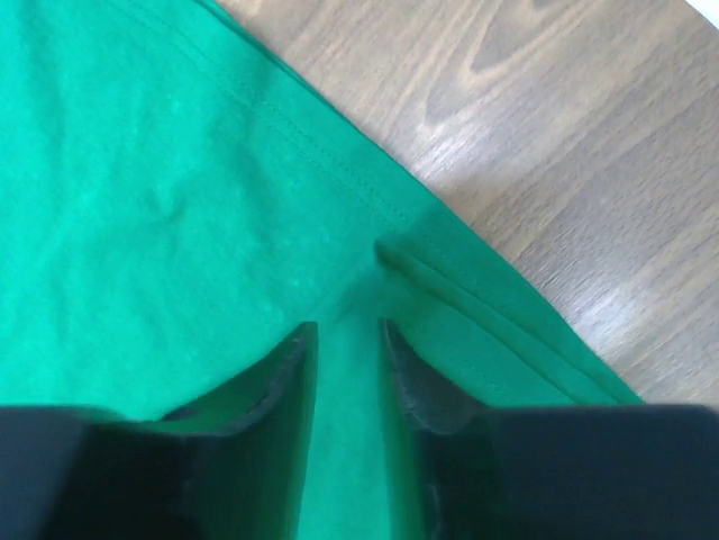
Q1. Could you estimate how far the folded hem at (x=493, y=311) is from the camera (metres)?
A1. It's 0.165 m away.

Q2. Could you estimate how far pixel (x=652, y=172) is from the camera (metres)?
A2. It's 0.148 m away.

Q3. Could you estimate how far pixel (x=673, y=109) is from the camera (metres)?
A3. It's 0.144 m away.

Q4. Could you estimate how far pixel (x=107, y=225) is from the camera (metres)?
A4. It's 0.200 m away.

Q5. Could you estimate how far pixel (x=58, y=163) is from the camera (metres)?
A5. It's 0.201 m away.

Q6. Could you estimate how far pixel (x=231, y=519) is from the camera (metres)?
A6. It's 0.063 m away.

